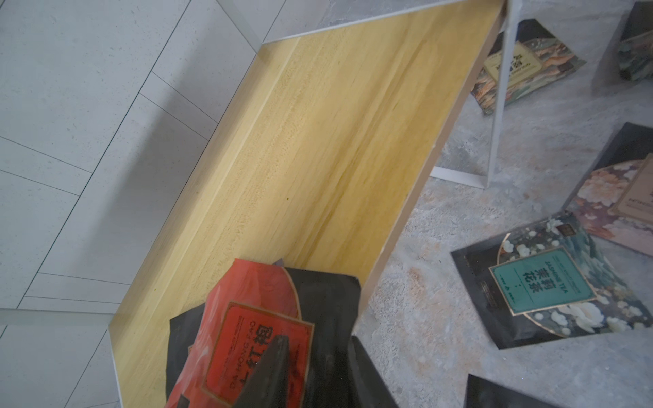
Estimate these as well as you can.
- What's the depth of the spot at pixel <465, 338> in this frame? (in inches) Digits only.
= 7.6
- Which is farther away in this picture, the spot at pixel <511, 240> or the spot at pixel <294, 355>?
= spot at pixel <511, 240>
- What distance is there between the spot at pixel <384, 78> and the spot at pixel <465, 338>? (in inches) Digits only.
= 7.9
